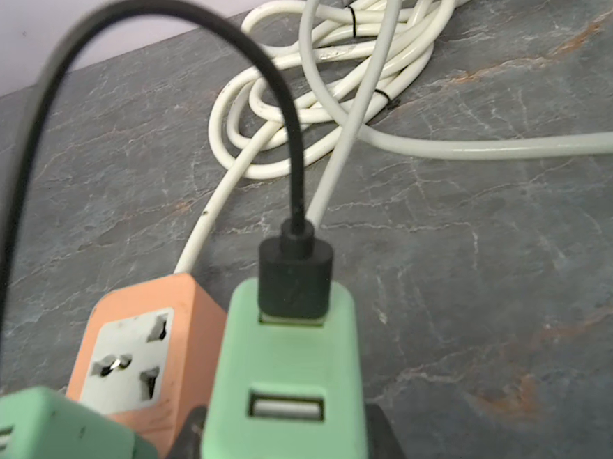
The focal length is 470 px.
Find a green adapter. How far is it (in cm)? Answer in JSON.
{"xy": [284, 430], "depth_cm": 7.1}
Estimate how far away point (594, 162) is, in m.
0.180
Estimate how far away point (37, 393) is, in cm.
11.2
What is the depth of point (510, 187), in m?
0.188
